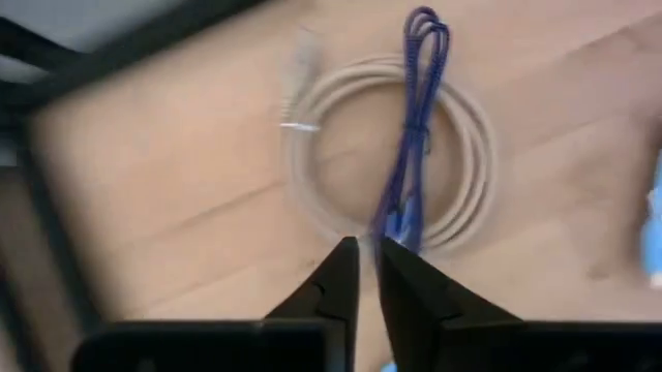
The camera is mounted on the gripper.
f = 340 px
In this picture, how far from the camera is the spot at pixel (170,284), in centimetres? It's roughly 22.9 cm from the lens.
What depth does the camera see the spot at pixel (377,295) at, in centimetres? The camera is 21.8 cm from the spot at pixel (377,295).
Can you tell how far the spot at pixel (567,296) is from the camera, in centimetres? Depth: 20.8 cm.
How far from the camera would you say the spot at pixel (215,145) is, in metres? Roughly 0.222 m from the viewpoint.
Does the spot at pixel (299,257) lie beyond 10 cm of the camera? yes
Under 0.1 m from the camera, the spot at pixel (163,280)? no
